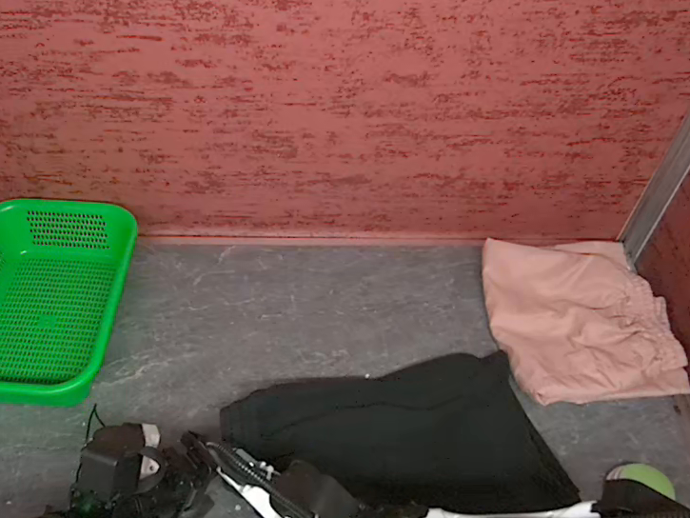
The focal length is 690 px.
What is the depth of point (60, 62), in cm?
99.6
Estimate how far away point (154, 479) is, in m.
0.808
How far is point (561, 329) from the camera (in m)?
1.082
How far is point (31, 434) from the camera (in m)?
0.993
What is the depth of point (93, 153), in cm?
111.8
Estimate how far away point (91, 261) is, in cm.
120.0
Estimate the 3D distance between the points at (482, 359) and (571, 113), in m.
0.402
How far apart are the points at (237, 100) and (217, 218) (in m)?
0.253
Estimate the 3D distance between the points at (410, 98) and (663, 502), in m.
0.711
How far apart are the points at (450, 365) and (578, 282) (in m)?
0.273
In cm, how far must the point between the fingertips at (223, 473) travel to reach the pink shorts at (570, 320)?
59.9
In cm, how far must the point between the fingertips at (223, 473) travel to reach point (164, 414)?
15.6
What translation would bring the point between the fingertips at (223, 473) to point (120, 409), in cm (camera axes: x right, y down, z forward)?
-16.1, -6.6, 11.9
